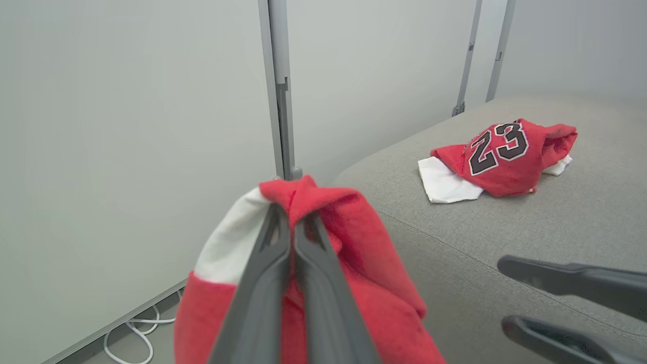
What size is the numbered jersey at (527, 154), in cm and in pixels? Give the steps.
Actual span: about 20.5 cm
Edges: (456, 172), (572, 143)
Span in pixels = sqrt((572 - 456)^2 + (172 - 143)^2) = 120 px
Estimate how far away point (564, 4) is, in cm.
100.1
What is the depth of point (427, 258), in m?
0.432
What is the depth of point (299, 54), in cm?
73.8
